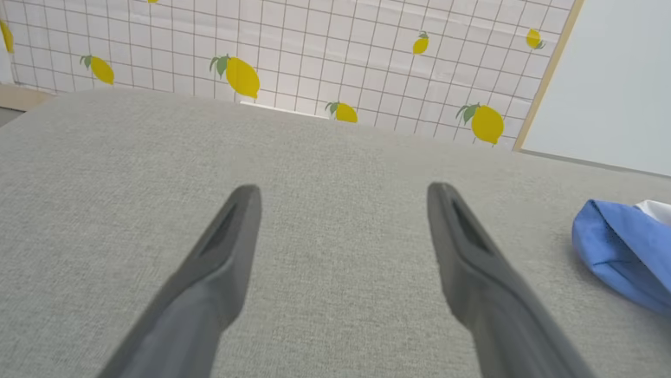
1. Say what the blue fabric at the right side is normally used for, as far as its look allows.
It looks like a piece of cloth, which is normally used for wiping, covering or wearing.
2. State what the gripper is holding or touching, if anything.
Nothing, it's open and empty
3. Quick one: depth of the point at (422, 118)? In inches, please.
39.4
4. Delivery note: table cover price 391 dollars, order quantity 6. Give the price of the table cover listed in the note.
The table cover is priced at 391 dollars.
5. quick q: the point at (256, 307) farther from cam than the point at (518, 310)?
yes
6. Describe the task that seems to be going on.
No clear task is visible, though the open gripper may be about to handle something on the grey surface.
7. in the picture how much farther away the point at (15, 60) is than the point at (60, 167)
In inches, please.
24.9
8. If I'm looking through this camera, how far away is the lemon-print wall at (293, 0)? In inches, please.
34.1
